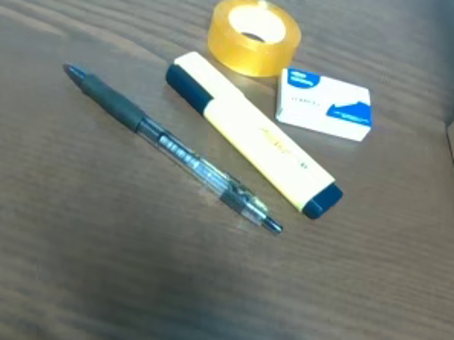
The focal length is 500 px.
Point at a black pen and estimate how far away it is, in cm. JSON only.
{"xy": [124, 111], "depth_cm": 25.5}
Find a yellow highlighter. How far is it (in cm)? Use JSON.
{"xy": [277, 156], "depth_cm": 25.3}
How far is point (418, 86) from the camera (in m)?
0.333
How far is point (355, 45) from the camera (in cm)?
34.4
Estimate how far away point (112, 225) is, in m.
0.227
